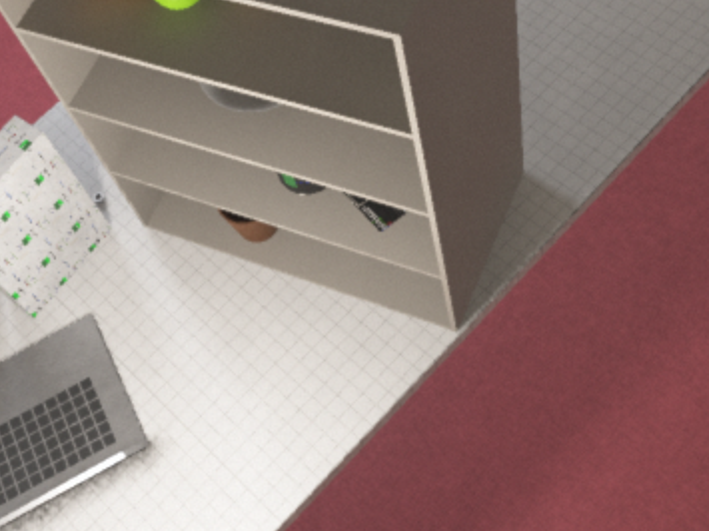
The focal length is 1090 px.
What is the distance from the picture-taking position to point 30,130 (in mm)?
1448

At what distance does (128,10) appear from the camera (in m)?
1.224

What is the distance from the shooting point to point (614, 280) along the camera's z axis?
2.522 metres

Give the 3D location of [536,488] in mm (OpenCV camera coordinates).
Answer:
(381, 467, 2338)

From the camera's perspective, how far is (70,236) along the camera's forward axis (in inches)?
63.24

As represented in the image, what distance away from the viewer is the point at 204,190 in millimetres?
1484

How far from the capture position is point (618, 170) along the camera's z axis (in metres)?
1.605

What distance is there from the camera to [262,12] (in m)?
1.190

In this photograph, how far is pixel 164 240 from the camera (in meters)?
1.658

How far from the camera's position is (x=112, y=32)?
121.3 cm

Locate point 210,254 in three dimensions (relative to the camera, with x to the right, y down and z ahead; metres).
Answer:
(-0.217, -0.017, 1.634)

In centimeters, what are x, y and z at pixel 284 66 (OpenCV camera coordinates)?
(-7.5, -21.2, 115.1)

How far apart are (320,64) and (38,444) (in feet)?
2.384
